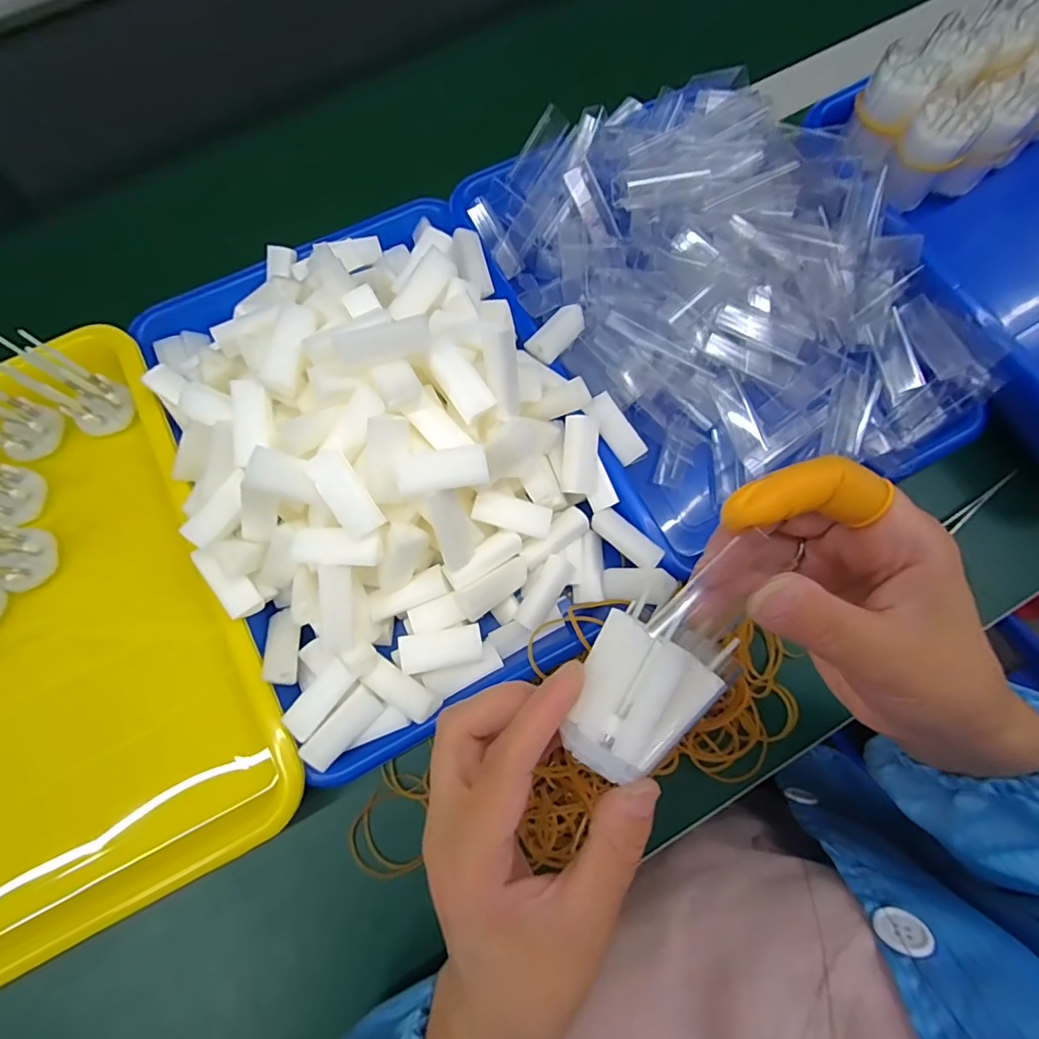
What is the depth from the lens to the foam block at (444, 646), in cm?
28.8
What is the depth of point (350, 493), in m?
0.256
